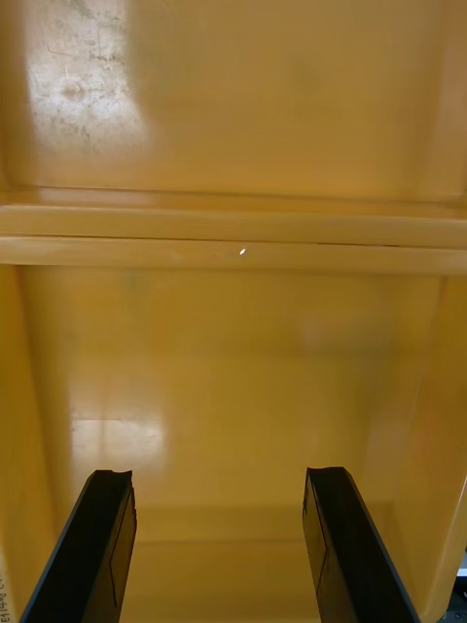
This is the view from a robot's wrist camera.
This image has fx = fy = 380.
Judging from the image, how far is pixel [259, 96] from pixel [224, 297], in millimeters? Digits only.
130
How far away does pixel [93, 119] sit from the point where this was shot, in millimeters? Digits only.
231
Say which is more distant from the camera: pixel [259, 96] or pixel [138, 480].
pixel [138, 480]
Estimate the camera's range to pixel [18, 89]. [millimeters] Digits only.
224
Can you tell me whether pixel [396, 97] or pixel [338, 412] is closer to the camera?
pixel [396, 97]
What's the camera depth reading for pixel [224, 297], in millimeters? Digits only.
272
